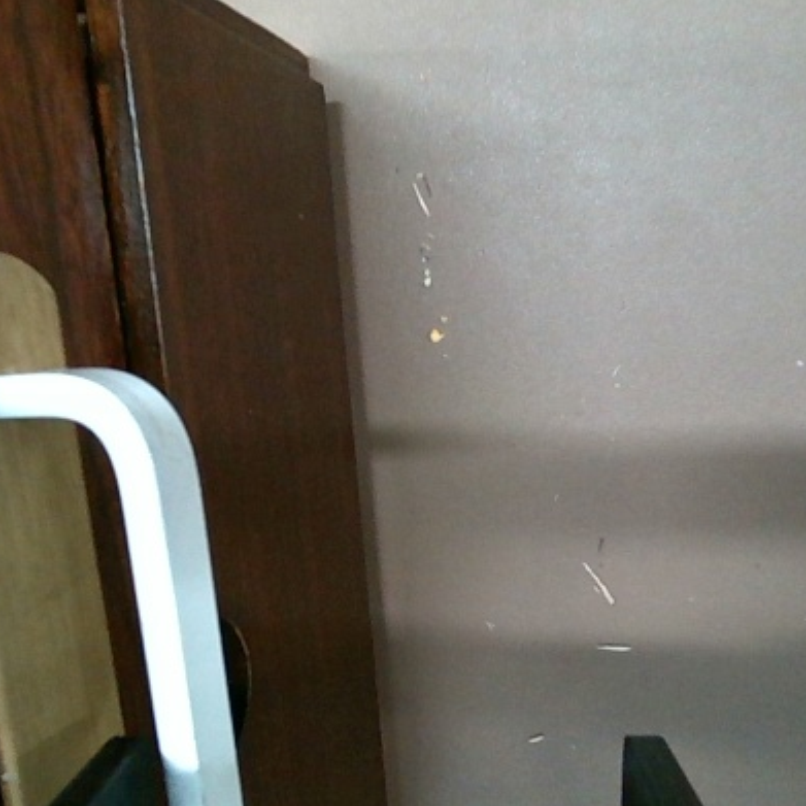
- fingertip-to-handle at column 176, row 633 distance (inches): 2
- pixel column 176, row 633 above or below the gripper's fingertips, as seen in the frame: above
